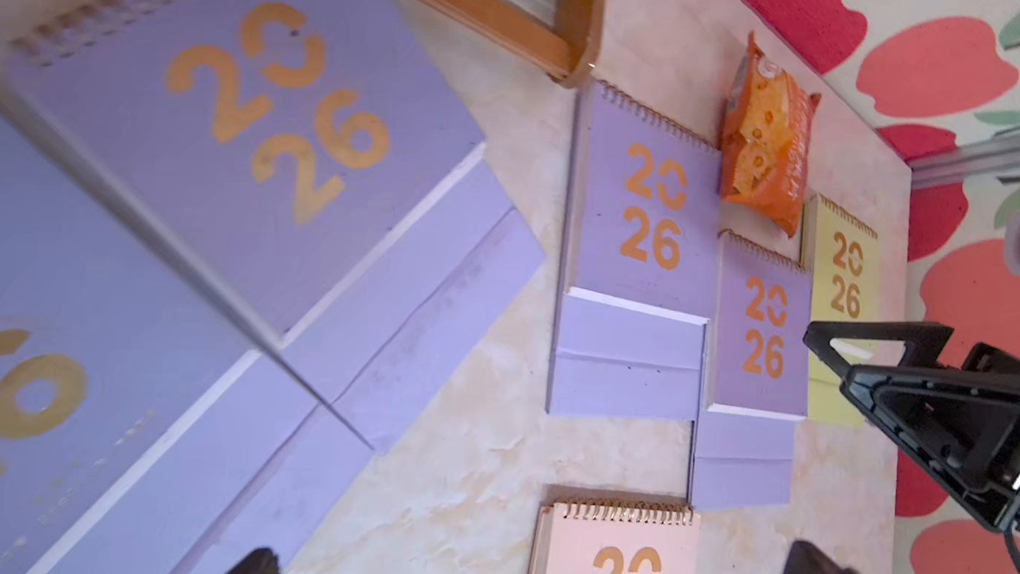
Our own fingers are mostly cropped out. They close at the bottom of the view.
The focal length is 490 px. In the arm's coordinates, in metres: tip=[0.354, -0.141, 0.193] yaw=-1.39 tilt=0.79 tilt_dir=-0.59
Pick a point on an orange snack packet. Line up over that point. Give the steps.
Orange snack packet: pixel (771, 107)
Where the gripper would land: (313, 420)
Gap right in the image ~ 0.340 m
Gap up in the image ~ 0.209 m
Image right, in the arm's axes = (cos(yaw), sin(yaw)) = (cos(-1.39), sin(-1.39)) = (0.180, -0.984)
Image up, in the arm's axes = (-sin(yaw), cos(yaw)) = (0.984, 0.180)
Move = gap right * image right + gap up * image up = 0.340 * (0.180, -0.984) + 0.209 * (0.984, 0.180) = (0.267, -0.297) m
Target = tip + move = (0.354, -0.141) + (0.267, -0.297) = (0.621, -0.438) m
Distance to move = sqrt(0.267**2 + (-0.297)**2) = 0.399 m
Lined up before the move (within 0.02 m)? 0.399 >= 0.02, so no
